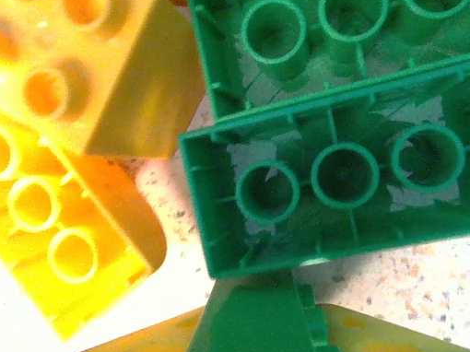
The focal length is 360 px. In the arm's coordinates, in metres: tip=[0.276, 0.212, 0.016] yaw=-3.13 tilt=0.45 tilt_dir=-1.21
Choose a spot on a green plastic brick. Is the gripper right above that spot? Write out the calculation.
Green plastic brick: at (254, 328)
Going straight down, the gripper lands at: (274, 313)
Gap right in the image ≈ 0.002 m
Gap up in the image ≈ 0.013 m (as if seen from straight overhead; perspective puts the point's pixel below the landing spot)
Image right, in the arm's axes = (cos(yaw), sin(yaw)) = (cos(-3.13), sin(-3.13)) = (-1.000, -0.012)
Image up, in the arm's axes = (-sin(yaw), cos(yaw)) = (0.012, -1.000)
Move = gap right * image right + gap up * image up = 0.002 * (-1.000, -0.012) + 0.013 * (0.012, -1.000) = (-0.002, -0.013) m
New position = tip + move = (0.276, 0.212) + (-0.002, -0.013) = (0.274, 0.199) m
Distance to move = sqrt((-0.002)^2 + (-0.013)^2) = 0.013 m
Lined up (within 0.02 m)? 0.013 < 0.02, so yes
